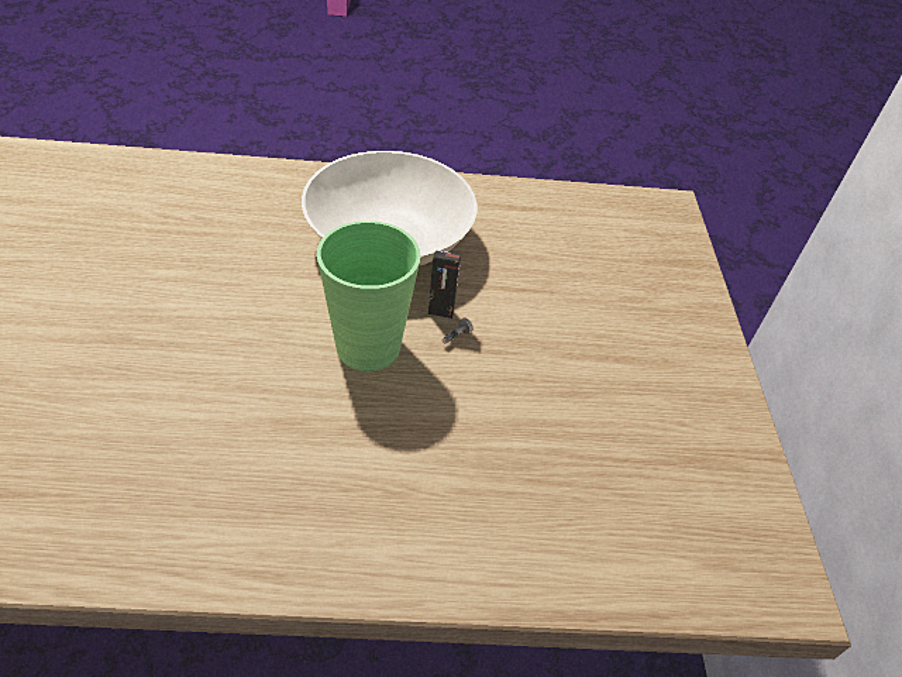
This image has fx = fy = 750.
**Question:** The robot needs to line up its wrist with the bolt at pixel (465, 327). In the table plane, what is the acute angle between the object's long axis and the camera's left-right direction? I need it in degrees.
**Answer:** around 46°

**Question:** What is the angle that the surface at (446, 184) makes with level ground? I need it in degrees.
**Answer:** around 61°

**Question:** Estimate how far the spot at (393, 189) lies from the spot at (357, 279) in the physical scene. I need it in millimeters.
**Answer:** around 180 mm

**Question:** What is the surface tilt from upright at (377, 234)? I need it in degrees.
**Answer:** around 6°

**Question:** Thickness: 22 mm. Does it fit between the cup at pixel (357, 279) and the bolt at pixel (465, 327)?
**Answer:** yes

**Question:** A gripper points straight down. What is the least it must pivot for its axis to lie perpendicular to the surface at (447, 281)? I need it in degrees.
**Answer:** around 90°

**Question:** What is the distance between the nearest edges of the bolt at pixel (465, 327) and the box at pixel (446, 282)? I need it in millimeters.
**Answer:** around 11 mm

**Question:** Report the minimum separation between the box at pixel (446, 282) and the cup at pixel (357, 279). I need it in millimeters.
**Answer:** around 31 mm

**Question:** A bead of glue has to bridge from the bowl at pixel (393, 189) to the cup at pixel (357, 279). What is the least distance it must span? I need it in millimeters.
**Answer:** around 29 mm

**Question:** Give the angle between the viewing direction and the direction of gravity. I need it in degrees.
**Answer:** around 43°

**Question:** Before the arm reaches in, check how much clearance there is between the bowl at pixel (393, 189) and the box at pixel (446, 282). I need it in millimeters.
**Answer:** around 17 mm

